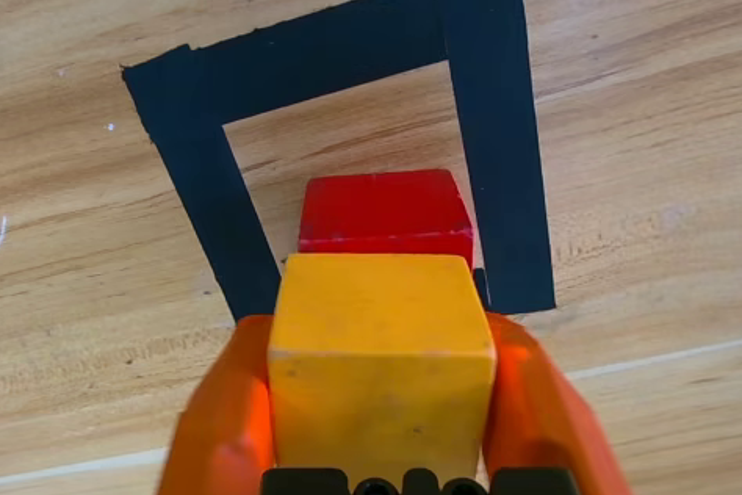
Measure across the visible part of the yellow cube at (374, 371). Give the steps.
Actual size ≈ 4.0 cm
Edge pixels: (270, 371), (493, 371)
Size in the image = 493 − 270 = 223 px
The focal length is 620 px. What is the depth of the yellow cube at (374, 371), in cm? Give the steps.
Distance from the camera = focal length × actual size ÷ size in the image = 620 × 4.0 ÷ 223 = 11.1 cm
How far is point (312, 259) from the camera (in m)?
0.134
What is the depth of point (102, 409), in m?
0.224
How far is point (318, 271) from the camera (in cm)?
13.0
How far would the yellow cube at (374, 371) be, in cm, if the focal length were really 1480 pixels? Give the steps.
Distance from the camera = focal length × actual size ÷ size in the image = 1480 × 4.0 ÷ 223 = 26.5 cm
